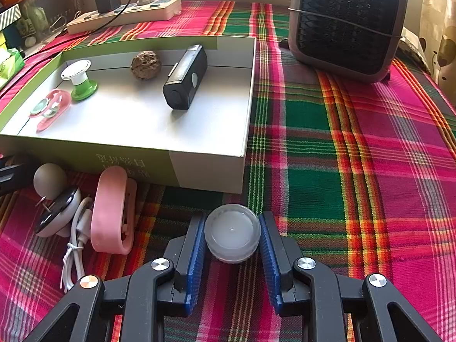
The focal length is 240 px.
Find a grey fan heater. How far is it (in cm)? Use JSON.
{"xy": [346, 14], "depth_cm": 17.2}
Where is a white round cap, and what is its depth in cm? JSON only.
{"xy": [231, 237], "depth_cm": 10.6}
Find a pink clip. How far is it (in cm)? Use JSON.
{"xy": [112, 213], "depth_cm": 10.8}
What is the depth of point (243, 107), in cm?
18.8
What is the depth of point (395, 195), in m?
0.136
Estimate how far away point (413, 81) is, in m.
0.244
